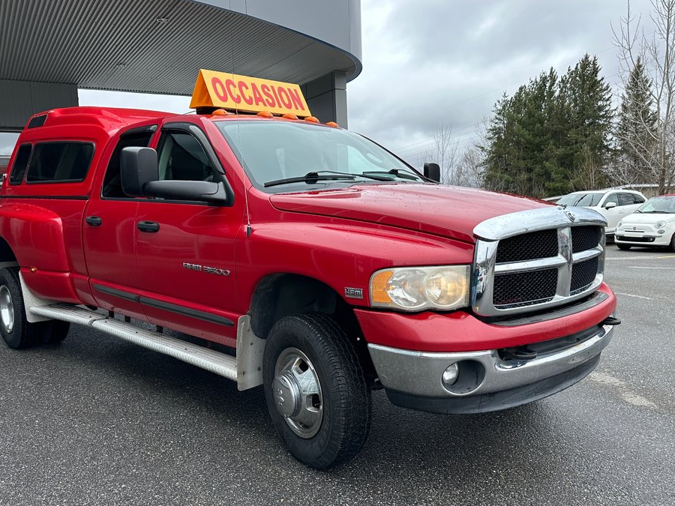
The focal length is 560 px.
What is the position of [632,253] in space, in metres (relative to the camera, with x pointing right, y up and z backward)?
(7.44, 0.00, -14.40)

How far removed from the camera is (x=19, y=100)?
15066mm

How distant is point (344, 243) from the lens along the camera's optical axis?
8.69 feet

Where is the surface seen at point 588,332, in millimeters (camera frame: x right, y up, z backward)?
(1312, -417, -2976)

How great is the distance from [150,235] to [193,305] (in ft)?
1.93

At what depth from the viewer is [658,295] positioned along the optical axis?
7920 mm

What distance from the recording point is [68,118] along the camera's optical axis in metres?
5.02

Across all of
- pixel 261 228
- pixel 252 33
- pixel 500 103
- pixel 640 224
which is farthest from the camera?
pixel 500 103

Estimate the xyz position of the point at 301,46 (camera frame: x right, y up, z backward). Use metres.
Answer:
(-0.79, 4.56, -12.42)

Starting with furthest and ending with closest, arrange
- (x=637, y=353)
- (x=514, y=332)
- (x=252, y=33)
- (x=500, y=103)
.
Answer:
(x=500, y=103)
(x=252, y=33)
(x=637, y=353)
(x=514, y=332)

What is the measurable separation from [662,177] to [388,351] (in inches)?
832

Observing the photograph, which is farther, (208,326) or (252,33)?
(252,33)

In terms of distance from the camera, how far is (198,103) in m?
5.99

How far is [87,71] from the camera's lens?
46.6 ft

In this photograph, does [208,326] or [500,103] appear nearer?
[208,326]

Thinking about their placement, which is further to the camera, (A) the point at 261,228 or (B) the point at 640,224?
(B) the point at 640,224

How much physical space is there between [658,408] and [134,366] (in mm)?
3988

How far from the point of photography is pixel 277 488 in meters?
2.73

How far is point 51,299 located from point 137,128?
6.19ft

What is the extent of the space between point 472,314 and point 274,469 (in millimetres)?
1335

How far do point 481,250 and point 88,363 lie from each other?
3.78 m

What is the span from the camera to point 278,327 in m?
2.96

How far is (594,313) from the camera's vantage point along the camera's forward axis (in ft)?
9.67
